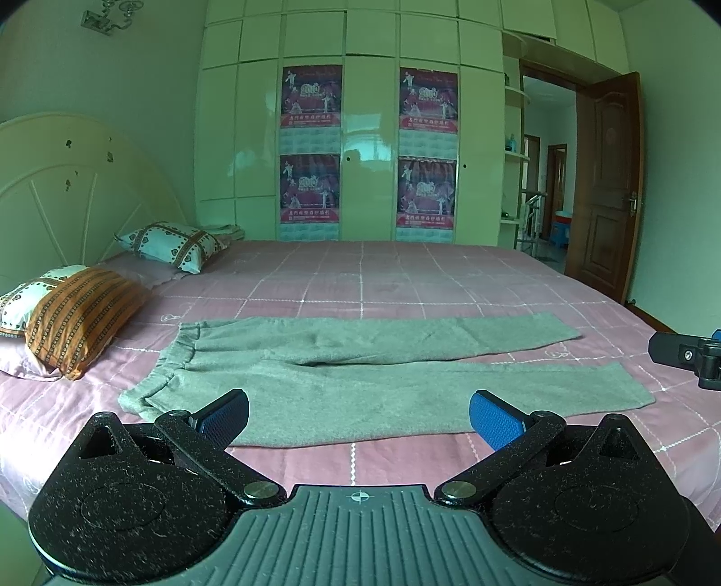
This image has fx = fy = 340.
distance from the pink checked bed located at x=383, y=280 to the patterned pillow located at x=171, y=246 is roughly 77.1 centimeters
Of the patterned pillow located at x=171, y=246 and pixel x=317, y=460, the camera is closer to pixel x=317, y=460.
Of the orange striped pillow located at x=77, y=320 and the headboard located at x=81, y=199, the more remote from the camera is the headboard.
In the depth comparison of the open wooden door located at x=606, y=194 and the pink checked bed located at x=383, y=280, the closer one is the pink checked bed.
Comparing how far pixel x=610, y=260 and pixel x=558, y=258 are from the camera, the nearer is pixel x=610, y=260.
